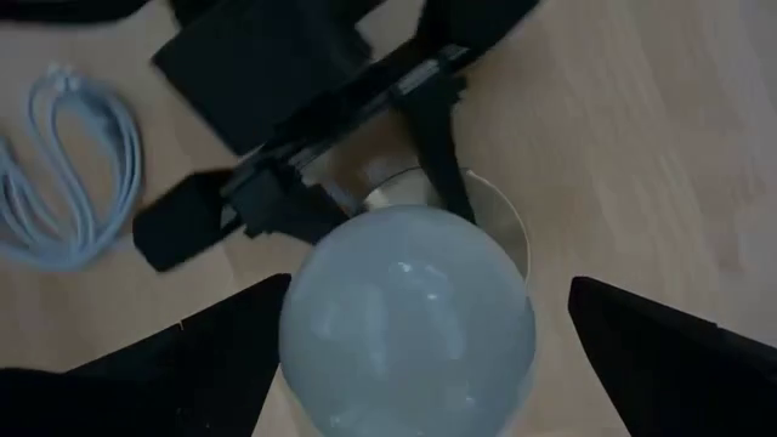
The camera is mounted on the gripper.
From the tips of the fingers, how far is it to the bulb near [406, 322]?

0.026m

